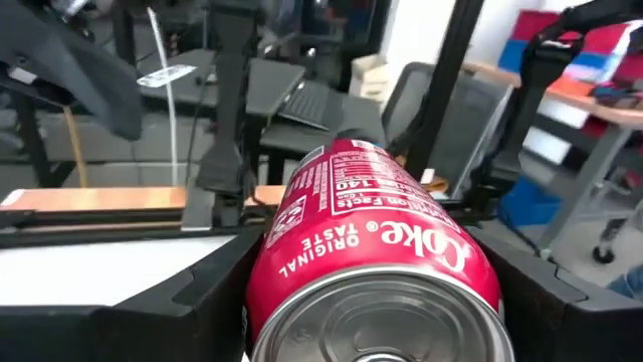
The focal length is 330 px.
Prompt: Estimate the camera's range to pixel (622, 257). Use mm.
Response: 1966 millimeters

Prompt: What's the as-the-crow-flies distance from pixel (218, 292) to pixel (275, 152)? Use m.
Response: 0.875 meters

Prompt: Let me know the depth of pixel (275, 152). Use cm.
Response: 92.7 centimeters

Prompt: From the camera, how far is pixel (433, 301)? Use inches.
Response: 2.5 inches

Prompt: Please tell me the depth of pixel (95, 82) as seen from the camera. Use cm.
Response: 16.2 centimeters

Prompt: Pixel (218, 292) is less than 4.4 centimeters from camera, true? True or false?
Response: False

